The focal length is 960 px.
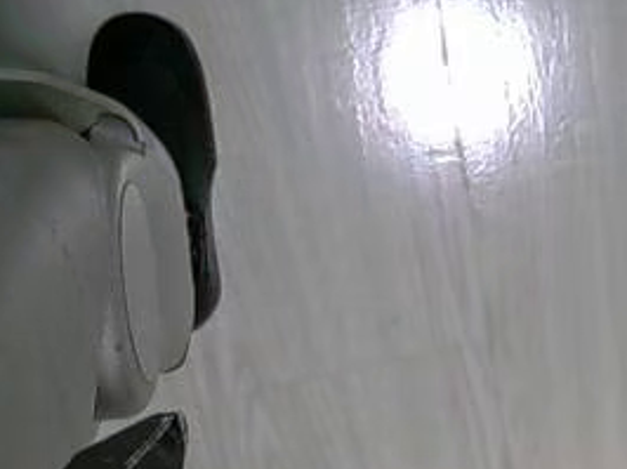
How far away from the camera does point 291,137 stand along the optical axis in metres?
0.60

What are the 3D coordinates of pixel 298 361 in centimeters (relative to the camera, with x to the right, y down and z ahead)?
(-1.0, 8.4, 63.1)

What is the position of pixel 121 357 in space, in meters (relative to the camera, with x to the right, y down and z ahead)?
(-0.053, 0.034, 0.269)

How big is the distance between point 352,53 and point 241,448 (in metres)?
0.27

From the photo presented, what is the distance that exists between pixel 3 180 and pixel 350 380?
45.3 centimetres

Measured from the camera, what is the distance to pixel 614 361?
2.090 feet

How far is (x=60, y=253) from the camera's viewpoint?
189 mm

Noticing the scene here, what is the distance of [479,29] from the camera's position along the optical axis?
1.906 ft

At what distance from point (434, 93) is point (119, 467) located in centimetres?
51.5

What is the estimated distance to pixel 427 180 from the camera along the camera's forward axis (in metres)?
0.60

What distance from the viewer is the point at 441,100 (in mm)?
590

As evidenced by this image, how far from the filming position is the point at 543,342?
0.63 m

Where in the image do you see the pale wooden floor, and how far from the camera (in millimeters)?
(581, 357), 635 millimeters

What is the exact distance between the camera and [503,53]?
1.919 feet

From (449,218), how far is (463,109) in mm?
69
